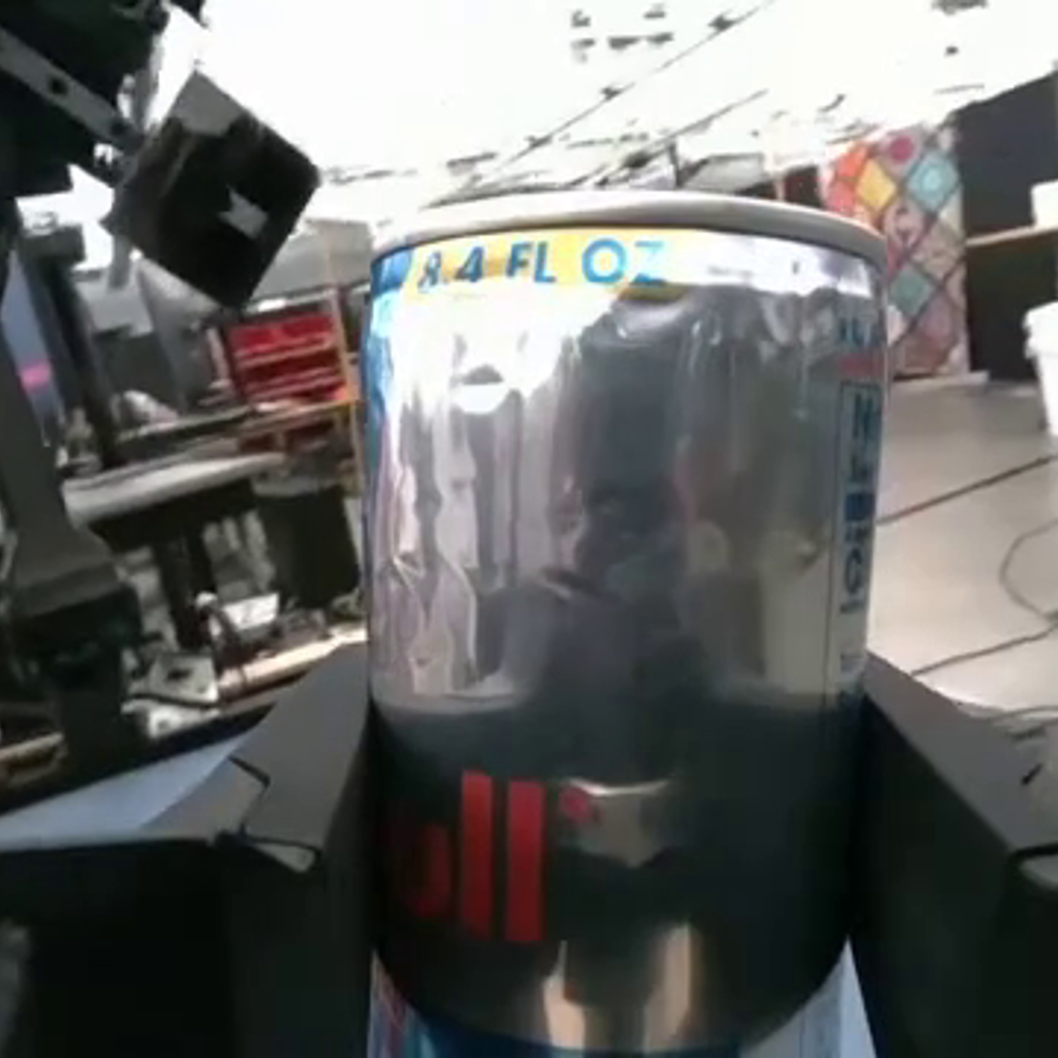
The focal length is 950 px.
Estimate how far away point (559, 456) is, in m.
0.08
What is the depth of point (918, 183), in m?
4.73
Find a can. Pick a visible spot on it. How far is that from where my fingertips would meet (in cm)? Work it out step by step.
Where the fingertips would meet: at (616, 692), depth ≈ 10.9 cm
Can: at (624, 380), depth ≈ 7.7 cm
Ahead = object depth - fingertip depth = 7.7 - 10.9 = -3.2 cm
Right of the fingertips ≈ -0.2 cm
Down from the fingertips ≈ -3.1 cm
Distance = √(ahead² + right² + down²) = √((-3.2)² + (-0.2)² + (-3.1)²) = 4.5 cm
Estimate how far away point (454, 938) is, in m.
0.09
